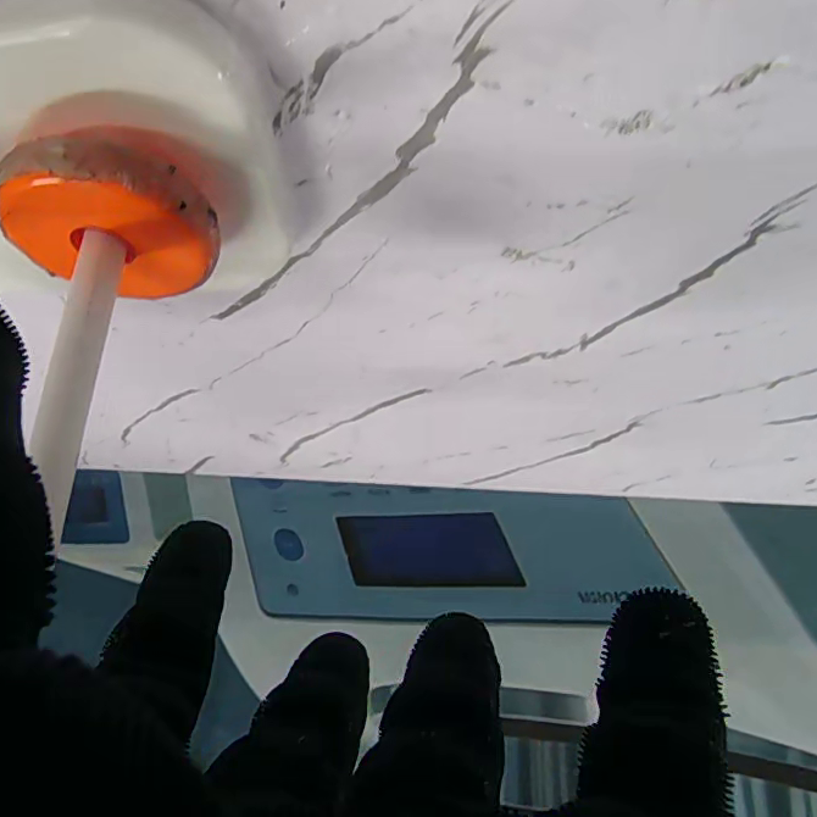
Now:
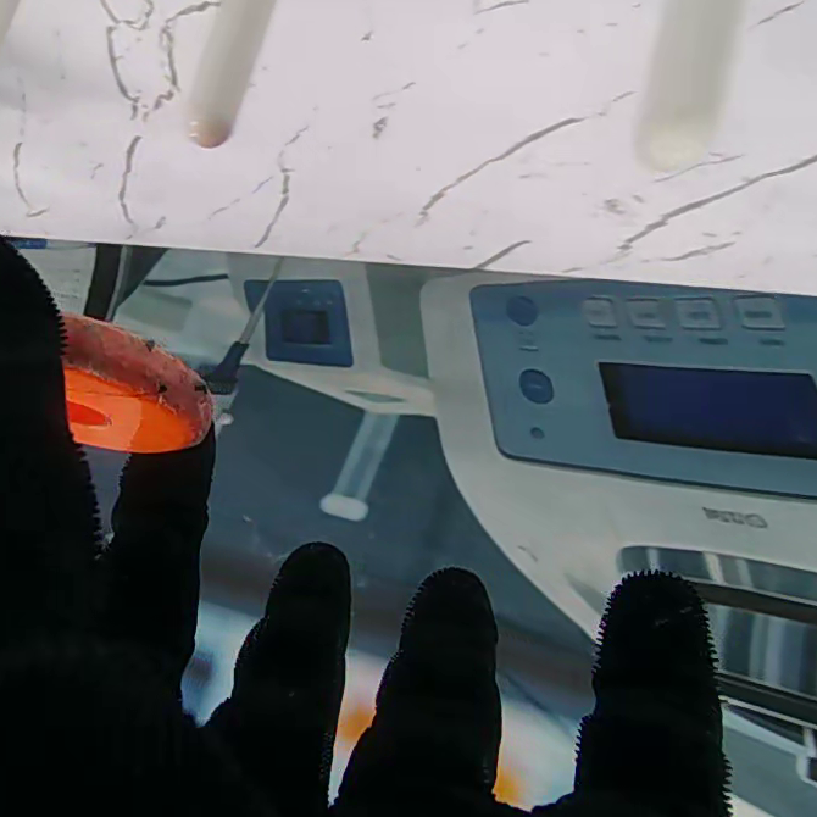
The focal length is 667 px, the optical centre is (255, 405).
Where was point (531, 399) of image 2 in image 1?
[285, 557]
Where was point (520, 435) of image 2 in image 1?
[278, 593]
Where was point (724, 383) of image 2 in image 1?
[433, 526]
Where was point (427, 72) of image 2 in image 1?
hidden
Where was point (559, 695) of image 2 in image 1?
out of view
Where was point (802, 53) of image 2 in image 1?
[312, 362]
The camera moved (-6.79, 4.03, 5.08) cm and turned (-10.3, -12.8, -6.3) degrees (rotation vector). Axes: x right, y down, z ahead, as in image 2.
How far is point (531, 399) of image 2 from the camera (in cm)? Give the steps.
In image 1: (285, 557)
Lens distortion: small
Corrected for the turn = (285, 557) rotated by (10.3, 12.8, 6.3) degrees = (425, 448)
Shift in x = 425 - 531 = -106 px
Pixels from centre = 425 - 255 = 170 px
Depth = (focal length * move right - pixels from centre * move ahead) / shift = (667 * (-6.79) - 170 * 5.08) / (-106) = (-4528.93 - 863.6) / (-106) = -5392.53 / (-106) = 50.9 cm
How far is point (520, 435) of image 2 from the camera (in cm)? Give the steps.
In image 1: (278, 593)
Lens distortion: small
Corrected for the turn = (278, 593) rotated by (10.3, 12.8, 6.3) degrees = (413, 482)
Shift in x = 413 - 520 = -107 px
Pixels from centre = 413 - 255 = 158 px
Depth = (focal length * move right - pixels from centre * move ahead) / shift = (667 * (-6.79) - 158 * 5.08) / (-107) = (-4528.93 - 802.64) / (-107) = -5331.57 / (-107) = 49.8 cm
